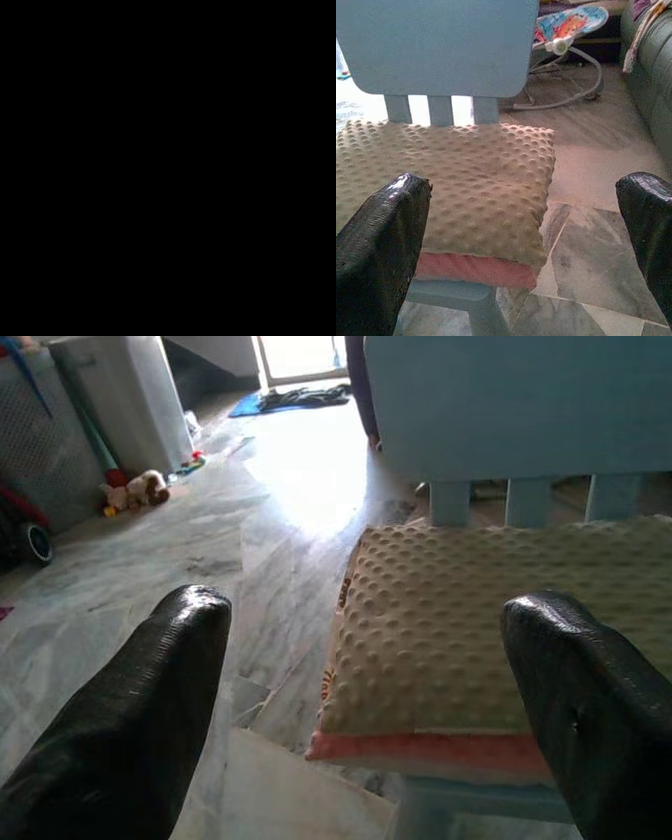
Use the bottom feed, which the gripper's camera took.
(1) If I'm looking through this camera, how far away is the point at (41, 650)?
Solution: 1095 millimetres
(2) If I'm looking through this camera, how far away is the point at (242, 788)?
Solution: 758 millimetres
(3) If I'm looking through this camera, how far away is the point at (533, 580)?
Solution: 422 millimetres
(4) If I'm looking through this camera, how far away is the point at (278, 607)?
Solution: 1094 millimetres
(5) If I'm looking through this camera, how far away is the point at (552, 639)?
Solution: 78 millimetres
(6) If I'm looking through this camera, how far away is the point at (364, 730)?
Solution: 361 millimetres
